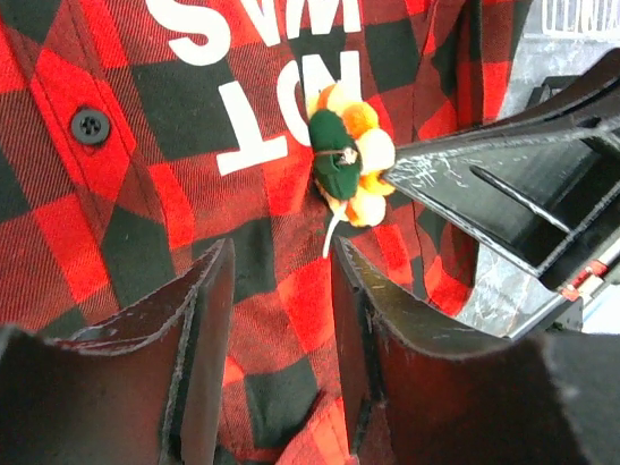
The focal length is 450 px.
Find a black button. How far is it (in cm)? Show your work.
Pixel: (90, 124)
Edge pixels: (90, 109), (90, 144)
Size in pixels = 144 - 109 = 35 px
True size: about 1.2 cm
Depth = focal length * true size / size in pixels = 450 * 1.2 / 35 = 15.4 cm
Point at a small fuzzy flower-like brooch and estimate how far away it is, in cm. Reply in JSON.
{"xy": [354, 150], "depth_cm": 18.0}
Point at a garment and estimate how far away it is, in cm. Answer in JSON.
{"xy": [195, 31], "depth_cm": 17.2}
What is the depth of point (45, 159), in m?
0.14
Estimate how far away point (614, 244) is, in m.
0.17
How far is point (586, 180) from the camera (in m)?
0.18
